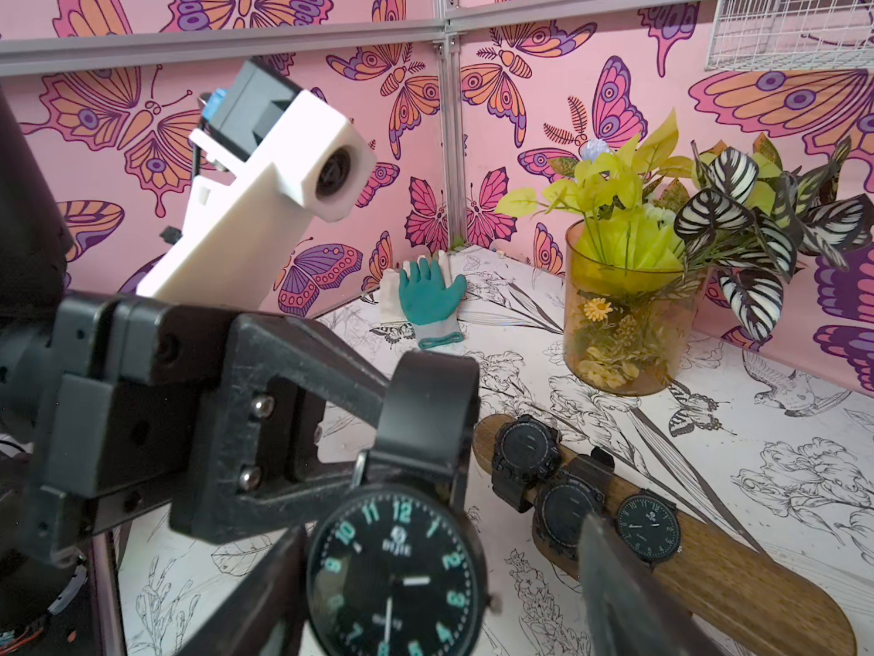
[request] How far must the fingertips go to be at the black watch seen at (x=397, y=577)?
[reply] About 2.3 cm.
[request] What's the offset between my fingertips and the stand seen at (x=746, y=583), per axis of my own frame?
[reply] Right 18.5 cm, down 15.6 cm, forward 9.0 cm.
